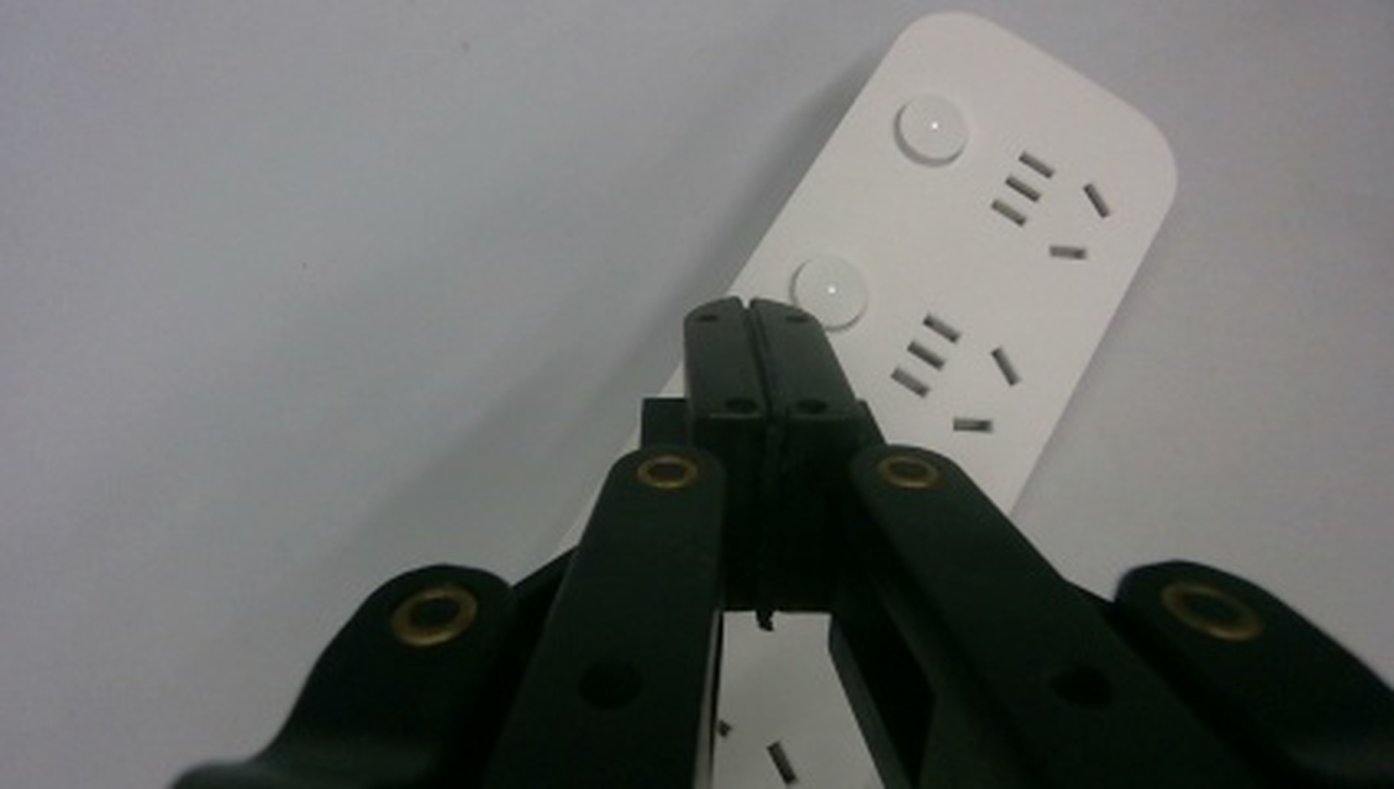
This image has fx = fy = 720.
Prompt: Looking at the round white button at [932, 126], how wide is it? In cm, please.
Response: around 1.5 cm

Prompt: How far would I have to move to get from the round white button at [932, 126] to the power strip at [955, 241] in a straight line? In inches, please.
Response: around 1.0 in

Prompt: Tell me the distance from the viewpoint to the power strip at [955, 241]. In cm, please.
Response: around 14.5 cm

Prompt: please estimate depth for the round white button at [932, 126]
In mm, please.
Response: around 147 mm

